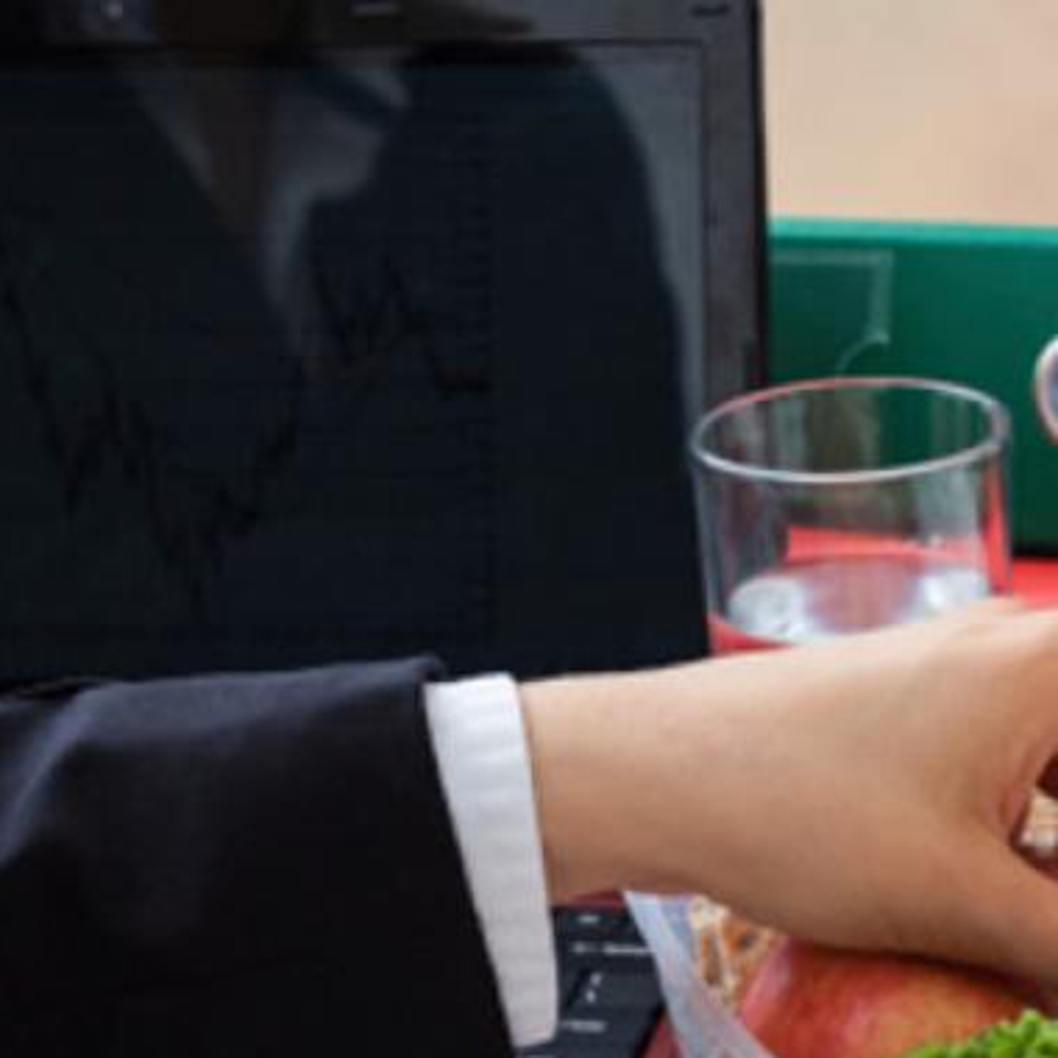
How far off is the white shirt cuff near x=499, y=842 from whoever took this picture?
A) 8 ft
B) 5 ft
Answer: B) 5 ft
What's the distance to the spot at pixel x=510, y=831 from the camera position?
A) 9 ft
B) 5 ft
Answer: B) 5 ft
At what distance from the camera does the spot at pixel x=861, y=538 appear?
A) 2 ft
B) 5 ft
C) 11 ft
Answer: B) 5 ft
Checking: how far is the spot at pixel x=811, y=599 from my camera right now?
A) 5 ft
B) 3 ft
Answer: A) 5 ft
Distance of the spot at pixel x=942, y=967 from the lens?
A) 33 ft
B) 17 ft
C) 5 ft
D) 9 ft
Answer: C) 5 ft
